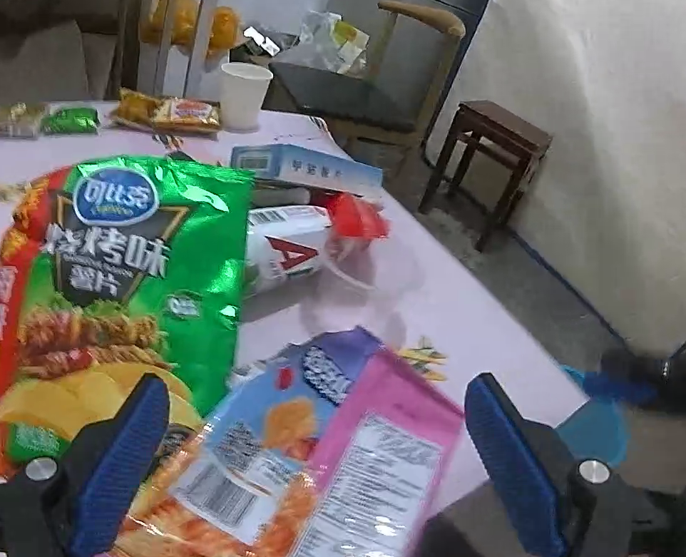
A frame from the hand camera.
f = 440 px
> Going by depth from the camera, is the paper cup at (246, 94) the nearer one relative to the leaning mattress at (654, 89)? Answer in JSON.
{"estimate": true}
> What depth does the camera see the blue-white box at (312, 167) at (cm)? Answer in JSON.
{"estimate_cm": 35.2}
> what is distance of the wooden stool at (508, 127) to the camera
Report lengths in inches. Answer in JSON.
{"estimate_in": 50.7}
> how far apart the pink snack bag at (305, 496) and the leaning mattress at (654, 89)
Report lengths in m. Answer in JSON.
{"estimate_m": 1.625}
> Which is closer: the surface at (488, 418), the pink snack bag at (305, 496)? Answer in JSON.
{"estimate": "surface at (488, 418)"}
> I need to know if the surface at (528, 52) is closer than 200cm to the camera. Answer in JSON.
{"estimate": true}
